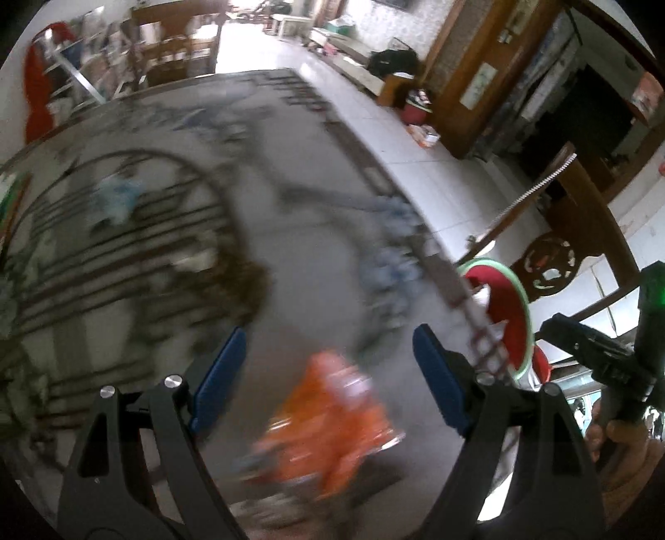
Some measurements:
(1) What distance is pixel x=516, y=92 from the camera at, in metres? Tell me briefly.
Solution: The z-distance from the camera to pixel x=516, y=92 is 1.379 metres.
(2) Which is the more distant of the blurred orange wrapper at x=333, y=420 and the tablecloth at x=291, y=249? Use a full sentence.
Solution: Between the blurred orange wrapper at x=333, y=420 and the tablecloth at x=291, y=249, the greater distance from the camera belongs to the tablecloth.
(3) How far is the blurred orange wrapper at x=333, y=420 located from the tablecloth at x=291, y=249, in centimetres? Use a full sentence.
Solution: The estimated distance from the tablecloth at x=291, y=249 to the blurred orange wrapper at x=333, y=420 is 16.5 centimetres.
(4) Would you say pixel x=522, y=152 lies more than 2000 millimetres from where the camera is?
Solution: yes
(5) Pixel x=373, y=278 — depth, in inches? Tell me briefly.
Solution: From the lens, pixel x=373, y=278 is about 10.5 inches away.
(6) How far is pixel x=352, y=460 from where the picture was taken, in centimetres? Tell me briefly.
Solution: Pixel x=352, y=460 has a depth from the camera of 13.6 centimetres.
